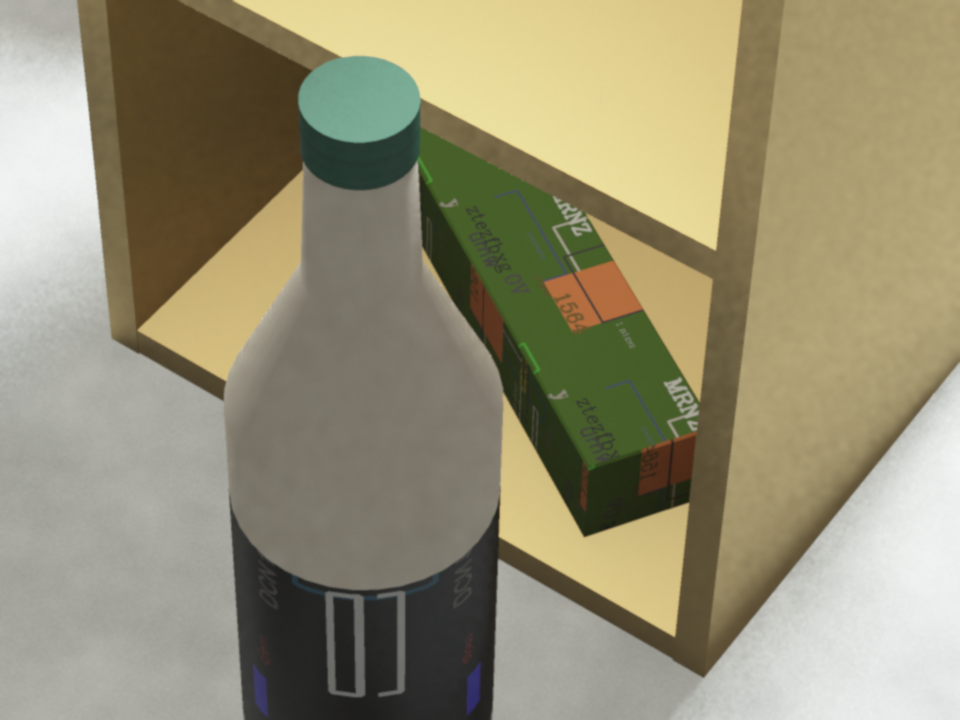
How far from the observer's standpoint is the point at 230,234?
1.176 meters

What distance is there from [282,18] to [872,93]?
0.177 meters

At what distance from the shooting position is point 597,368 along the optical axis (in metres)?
1.094

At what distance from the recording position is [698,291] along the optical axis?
3.827ft

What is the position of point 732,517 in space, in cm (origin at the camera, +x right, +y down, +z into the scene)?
(7.7, 4.8, 101.9)

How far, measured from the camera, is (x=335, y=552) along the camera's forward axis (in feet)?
2.945

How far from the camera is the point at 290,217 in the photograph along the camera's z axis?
118.6cm

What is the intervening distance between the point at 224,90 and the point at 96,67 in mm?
74

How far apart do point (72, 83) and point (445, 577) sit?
15.43 inches

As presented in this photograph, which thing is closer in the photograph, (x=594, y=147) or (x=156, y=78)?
(x=594, y=147)

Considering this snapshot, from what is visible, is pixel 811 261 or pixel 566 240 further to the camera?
pixel 566 240

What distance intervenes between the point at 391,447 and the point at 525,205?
0.279m

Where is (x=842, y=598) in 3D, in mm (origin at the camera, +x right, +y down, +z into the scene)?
(119, 78, 1096)

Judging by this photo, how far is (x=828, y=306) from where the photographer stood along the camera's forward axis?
1.001m

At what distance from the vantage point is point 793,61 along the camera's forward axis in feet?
2.867

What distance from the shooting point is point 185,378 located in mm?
1152

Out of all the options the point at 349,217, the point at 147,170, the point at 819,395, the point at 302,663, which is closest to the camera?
the point at 349,217
